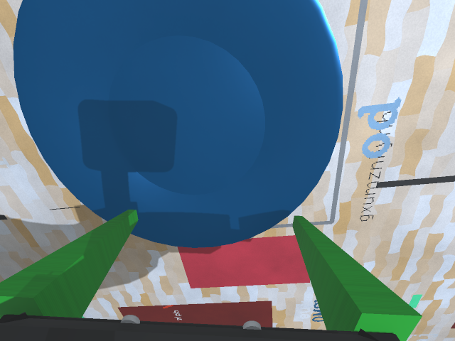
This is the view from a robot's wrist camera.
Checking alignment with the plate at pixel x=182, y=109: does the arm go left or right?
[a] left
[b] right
a
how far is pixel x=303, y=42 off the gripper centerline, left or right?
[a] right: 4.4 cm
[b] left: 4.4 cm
a
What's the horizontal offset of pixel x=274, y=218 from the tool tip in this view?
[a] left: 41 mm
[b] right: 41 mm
b
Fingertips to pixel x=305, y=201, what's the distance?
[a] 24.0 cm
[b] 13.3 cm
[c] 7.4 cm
c
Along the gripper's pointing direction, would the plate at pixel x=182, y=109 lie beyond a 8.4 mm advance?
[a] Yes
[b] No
a
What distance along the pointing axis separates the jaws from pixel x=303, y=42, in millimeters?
7 mm.
